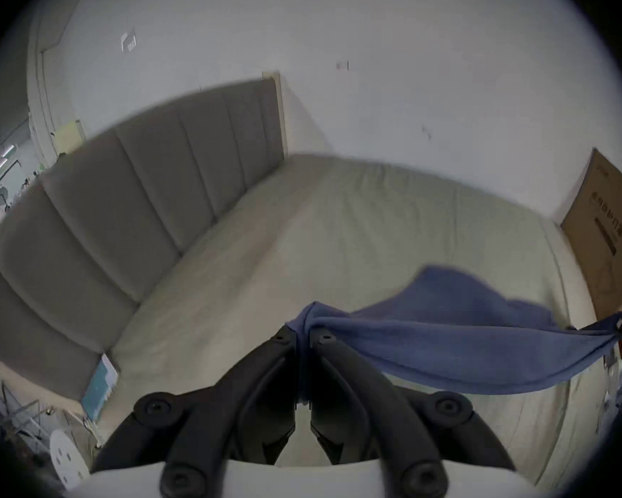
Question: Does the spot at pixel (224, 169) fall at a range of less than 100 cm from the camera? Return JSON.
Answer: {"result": true}

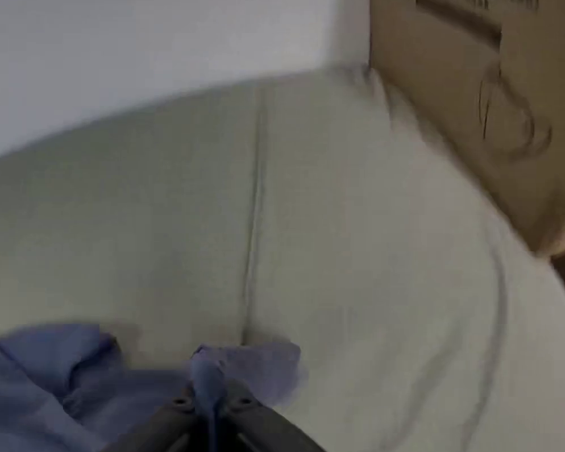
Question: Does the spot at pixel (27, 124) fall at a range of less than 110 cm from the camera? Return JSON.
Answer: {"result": true}

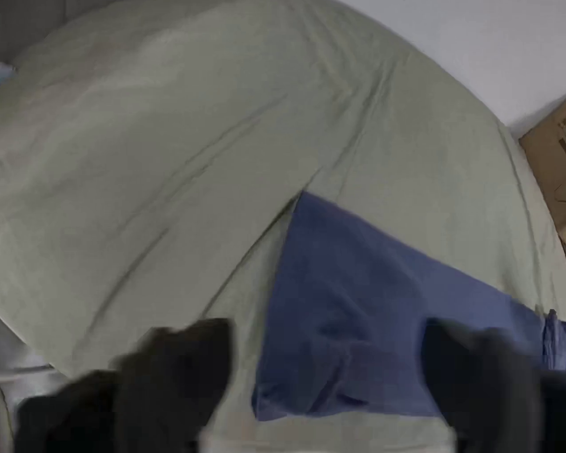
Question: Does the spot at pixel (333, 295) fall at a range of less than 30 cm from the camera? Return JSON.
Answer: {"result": true}

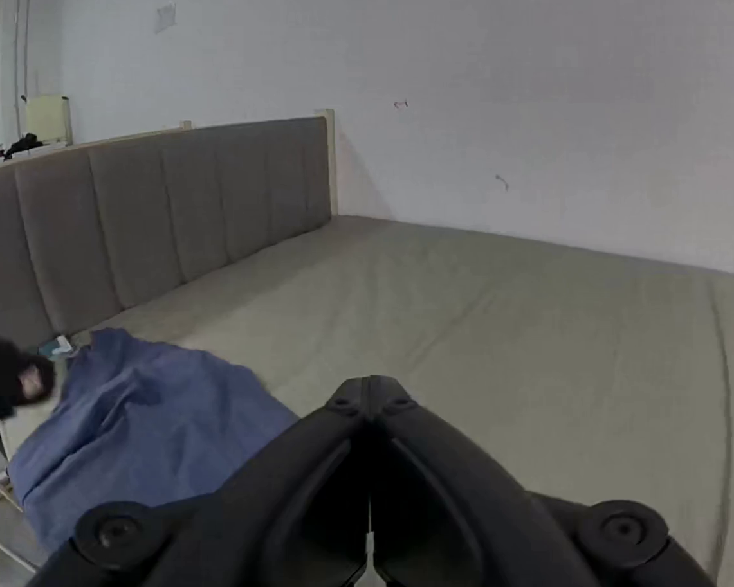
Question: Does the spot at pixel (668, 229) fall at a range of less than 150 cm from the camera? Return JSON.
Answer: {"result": true}

